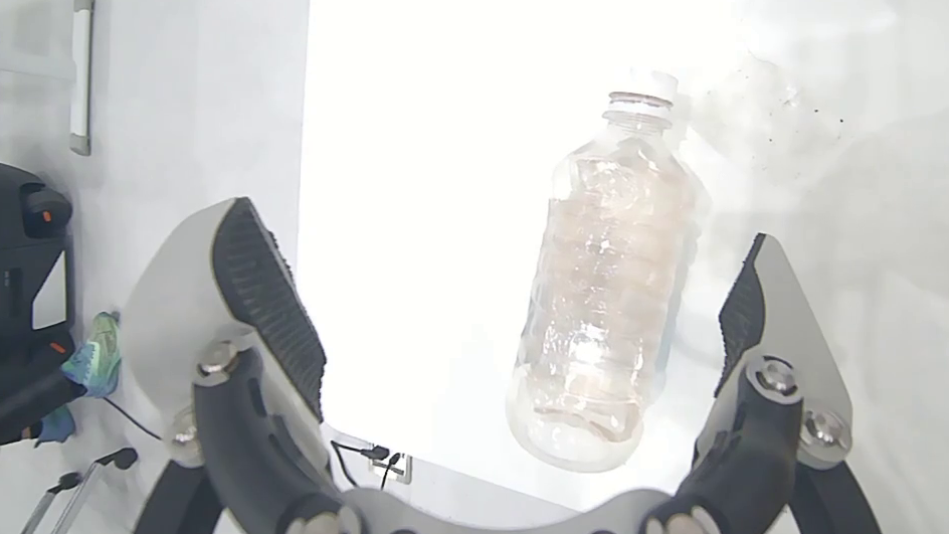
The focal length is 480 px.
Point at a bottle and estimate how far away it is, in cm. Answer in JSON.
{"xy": [621, 201], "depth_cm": 21.0}
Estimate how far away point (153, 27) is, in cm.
126.4
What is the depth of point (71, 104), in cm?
136.3
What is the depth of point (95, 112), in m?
1.360
